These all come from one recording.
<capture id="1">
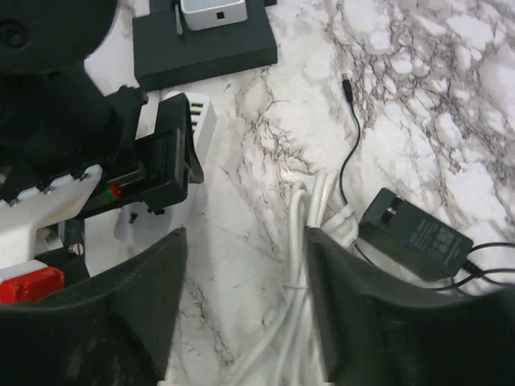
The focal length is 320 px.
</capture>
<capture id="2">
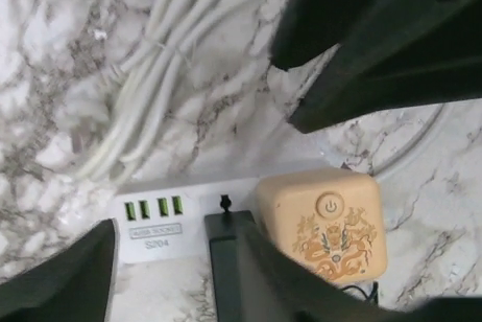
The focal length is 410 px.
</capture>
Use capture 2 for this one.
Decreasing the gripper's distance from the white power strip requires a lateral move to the left.
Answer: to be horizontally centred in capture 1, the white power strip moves right.
